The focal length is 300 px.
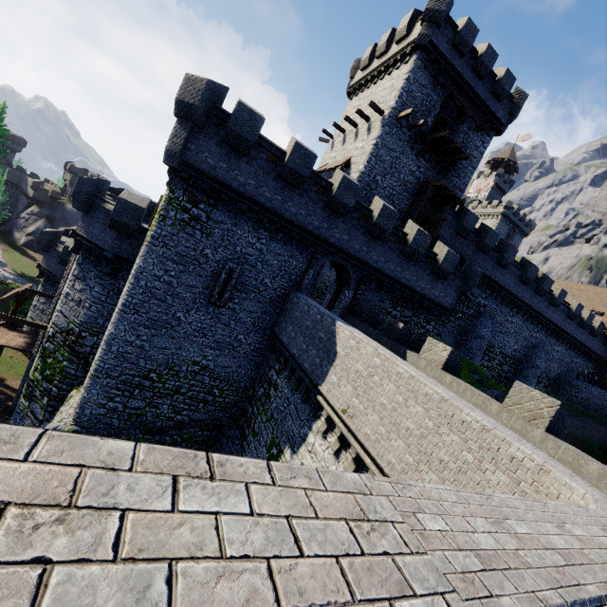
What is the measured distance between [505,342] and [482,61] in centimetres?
2462

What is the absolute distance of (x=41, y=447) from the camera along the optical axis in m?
1.29

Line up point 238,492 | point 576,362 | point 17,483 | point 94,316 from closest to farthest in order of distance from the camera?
point 17,483, point 238,492, point 94,316, point 576,362

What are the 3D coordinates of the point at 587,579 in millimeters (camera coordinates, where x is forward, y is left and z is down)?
(2287, -2141, 2083)

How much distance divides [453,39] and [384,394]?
26.1 m

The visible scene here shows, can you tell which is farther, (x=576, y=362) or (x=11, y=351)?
(x=576, y=362)

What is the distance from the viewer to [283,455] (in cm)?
1301

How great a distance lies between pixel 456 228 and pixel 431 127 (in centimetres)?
835

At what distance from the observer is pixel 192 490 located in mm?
1425

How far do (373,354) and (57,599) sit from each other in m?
9.56

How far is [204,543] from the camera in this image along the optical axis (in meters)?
1.21

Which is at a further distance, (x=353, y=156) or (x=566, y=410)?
(x=566, y=410)

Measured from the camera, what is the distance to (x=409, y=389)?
8.26m

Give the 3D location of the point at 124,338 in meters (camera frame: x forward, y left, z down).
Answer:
(15.12, 8.90, 1.72)

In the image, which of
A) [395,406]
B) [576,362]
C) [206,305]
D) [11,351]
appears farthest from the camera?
[576,362]

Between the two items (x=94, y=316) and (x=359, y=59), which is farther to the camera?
(x=359, y=59)

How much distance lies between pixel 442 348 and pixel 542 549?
11082mm

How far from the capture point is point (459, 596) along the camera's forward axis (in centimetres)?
157

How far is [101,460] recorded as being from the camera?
1.36 m

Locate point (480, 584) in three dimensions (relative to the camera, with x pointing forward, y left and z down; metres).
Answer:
(1.71, -1.00, 1.59)

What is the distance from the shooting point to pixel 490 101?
24.1 metres

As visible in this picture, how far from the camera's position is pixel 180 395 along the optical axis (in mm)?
16984

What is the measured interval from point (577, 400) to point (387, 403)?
39.1 metres
